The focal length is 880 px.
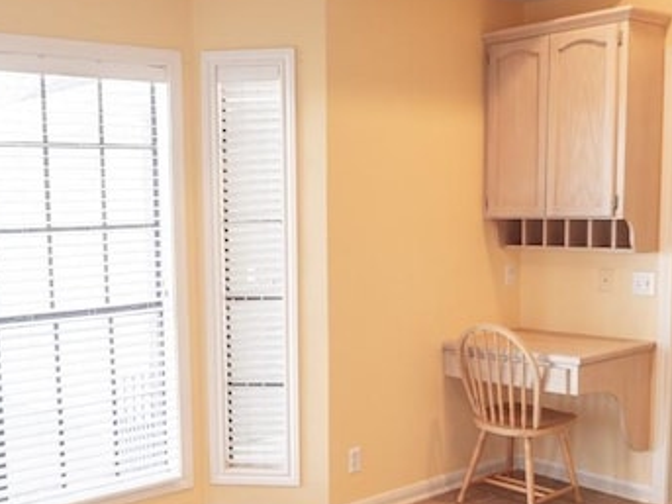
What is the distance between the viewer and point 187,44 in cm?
389

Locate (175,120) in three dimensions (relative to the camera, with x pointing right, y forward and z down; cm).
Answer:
(-70, 383, -57)

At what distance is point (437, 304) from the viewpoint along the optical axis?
176 inches

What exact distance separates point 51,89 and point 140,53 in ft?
1.41

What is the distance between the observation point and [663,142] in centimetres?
428

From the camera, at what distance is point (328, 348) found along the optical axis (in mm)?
3966

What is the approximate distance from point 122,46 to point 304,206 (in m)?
1.03

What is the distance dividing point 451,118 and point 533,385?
137 cm

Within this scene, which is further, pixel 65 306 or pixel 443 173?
pixel 443 173

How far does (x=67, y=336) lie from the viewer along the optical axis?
3553 millimetres

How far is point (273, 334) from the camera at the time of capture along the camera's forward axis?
400 centimetres

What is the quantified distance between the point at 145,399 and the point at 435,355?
1.49m

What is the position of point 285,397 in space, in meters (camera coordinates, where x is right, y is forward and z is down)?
(-0.23, 4.01, 0.67)

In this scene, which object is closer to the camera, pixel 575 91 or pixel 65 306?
pixel 65 306

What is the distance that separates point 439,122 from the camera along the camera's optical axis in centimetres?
442

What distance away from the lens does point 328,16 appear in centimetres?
387

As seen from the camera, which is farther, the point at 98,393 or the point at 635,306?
the point at 635,306

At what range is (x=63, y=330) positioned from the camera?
11.6ft

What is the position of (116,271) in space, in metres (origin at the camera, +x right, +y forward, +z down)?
(-0.94, 3.71, 0.08)

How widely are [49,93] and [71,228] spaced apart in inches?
21.4

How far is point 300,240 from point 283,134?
0.47 meters
